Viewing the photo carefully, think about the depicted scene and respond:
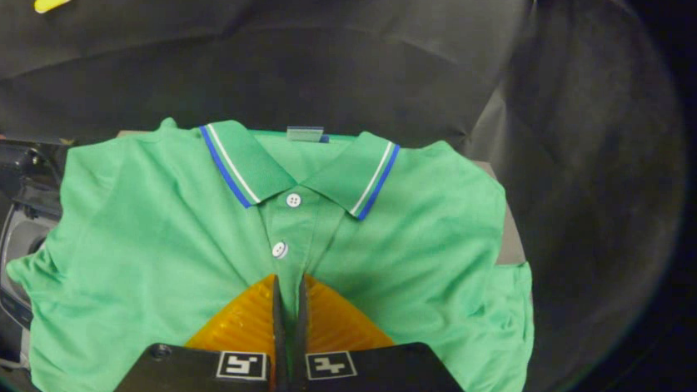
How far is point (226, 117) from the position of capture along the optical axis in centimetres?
51.1

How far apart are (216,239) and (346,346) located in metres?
0.115

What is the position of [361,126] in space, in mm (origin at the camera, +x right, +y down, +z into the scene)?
(35, -181, 604)

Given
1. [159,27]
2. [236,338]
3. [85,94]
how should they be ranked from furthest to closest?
[85,94] → [159,27] → [236,338]

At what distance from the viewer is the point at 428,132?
1.949ft

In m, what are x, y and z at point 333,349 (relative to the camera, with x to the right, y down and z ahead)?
(-0.002, 0.066, 0.084)

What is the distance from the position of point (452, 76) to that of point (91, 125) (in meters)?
0.832

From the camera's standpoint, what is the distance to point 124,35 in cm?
25.0

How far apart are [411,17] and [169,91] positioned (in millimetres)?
496

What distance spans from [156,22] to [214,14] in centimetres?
10.5

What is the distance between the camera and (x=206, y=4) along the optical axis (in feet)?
0.877

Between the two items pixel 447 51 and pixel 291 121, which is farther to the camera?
pixel 291 121

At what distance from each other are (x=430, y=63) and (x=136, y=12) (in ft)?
1.784

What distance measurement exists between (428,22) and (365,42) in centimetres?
13.1

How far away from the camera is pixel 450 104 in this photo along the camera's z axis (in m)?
0.510

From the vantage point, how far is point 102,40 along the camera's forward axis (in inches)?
9.15

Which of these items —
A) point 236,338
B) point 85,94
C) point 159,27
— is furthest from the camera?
point 85,94

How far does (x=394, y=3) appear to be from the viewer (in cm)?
34.0

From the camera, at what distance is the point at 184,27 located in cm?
29.2

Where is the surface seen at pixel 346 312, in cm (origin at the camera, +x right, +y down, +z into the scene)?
(0.1, 6.2, 11.3)

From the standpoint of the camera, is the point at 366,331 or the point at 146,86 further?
the point at 146,86

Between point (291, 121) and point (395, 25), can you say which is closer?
point (395, 25)

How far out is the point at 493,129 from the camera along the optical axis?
50.1cm
